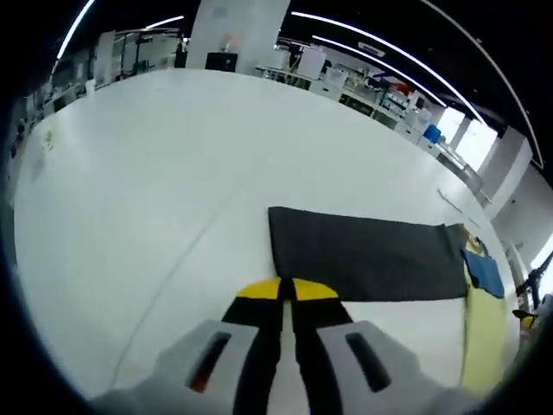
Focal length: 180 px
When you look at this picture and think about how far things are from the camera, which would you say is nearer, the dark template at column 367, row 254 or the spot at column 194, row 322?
spot at column 194, row 322
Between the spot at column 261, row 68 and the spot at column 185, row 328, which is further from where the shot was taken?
spot at column 261, row 68
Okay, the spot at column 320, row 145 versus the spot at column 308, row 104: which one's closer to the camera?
spot at column 320, row 145
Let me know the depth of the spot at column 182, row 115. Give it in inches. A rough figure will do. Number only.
12
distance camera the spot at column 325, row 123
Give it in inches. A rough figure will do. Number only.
18
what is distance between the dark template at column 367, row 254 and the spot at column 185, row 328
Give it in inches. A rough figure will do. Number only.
7
